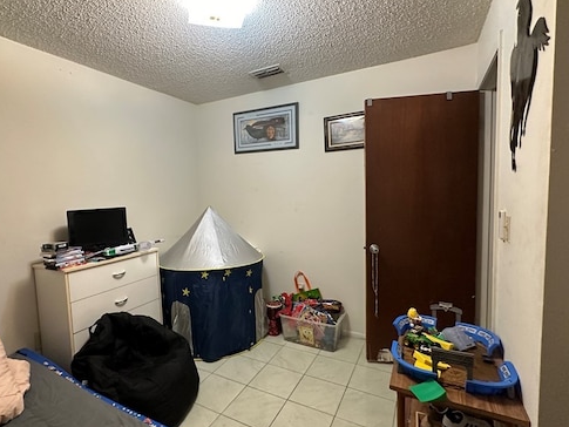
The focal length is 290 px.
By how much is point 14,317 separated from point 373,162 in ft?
8.63

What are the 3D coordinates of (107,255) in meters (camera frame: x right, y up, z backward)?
(-1.24, -0.29, -1.92)

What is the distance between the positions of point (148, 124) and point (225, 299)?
177 centimetres

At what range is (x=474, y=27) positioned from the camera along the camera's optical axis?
2036 millimetres

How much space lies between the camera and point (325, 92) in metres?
2.70

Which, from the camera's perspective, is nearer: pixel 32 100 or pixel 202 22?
pixel 202 22

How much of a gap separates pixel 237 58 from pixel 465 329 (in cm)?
220

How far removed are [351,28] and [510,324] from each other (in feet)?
5.83

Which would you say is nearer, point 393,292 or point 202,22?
point 202,22

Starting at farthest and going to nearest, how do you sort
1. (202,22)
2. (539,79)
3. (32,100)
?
(32,100) > (202,22) > (539,79)

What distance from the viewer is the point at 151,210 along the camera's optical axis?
2.69 m

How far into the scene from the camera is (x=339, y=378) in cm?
215

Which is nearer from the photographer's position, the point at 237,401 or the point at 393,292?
the point at 237,401

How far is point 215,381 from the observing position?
2052 millimetres

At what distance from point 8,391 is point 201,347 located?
4.42ft

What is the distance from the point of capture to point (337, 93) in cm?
266

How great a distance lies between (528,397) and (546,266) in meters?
0.44

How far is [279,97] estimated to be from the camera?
2875 millimetres

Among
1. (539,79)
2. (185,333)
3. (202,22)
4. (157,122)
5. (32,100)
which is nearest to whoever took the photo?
(539,79)

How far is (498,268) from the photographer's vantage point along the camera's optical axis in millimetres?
1578

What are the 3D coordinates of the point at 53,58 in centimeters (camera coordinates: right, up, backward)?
(-163, 109, -188)

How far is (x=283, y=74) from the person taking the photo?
2.56 m

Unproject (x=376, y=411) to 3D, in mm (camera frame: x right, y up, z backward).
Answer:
(527, -1182, -1845)
